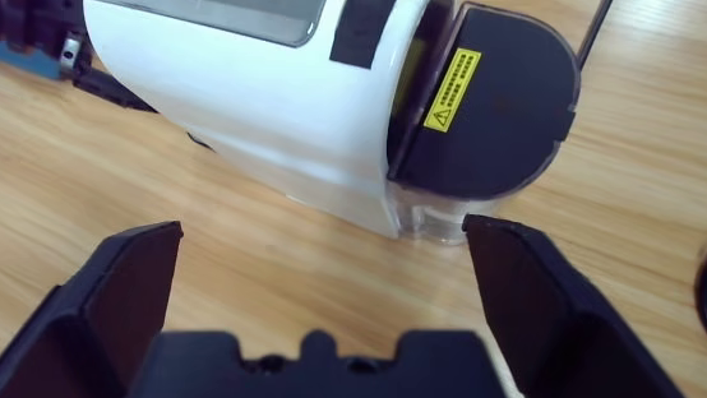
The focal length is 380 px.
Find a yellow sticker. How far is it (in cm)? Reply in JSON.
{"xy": [466, 59], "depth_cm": 19.6}
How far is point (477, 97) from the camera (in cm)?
19.1
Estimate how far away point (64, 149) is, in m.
0.485
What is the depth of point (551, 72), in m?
0.183
